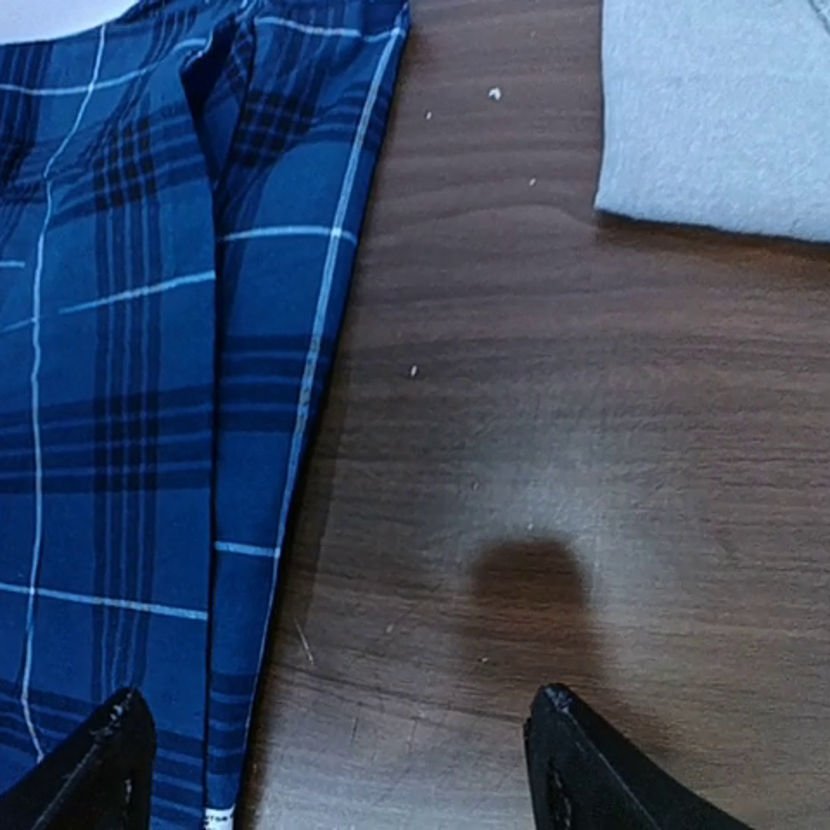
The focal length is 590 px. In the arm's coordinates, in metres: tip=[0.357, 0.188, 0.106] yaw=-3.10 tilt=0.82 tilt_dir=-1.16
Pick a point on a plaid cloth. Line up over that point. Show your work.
Plaid cloth: at (75, 263)
Going straight down, the gripper lands at: (446, 669)
Error right in the picture ≈ -0.146 m
Error up in the picture ≈ 0.166 m
Picture right, in the arm's axes = (cos(yaw), sin(yaw)) = (cos(-3.10), sin(-3.10)) = (-0.999, -0.042)
Picture up, in the arm's axes = (-sin(yaw), cos(yaw)) = (0.042, -0.999)
Move = error right × picture right + error up × picture up = -0.146 × (-0.999, -0.042) + 0.166 × (0.042, -0.999) = (0.153, -0.160) m
Target = tip + move = (0.357, 0.188) + (0.153, -0.160) = (0.510, 0.028) m
Length of the move = √(0.153² + (-0.160)²) = 0.221 m
Lined up already (within 0.02 m)? 0.221 ≥ 0.02, so no
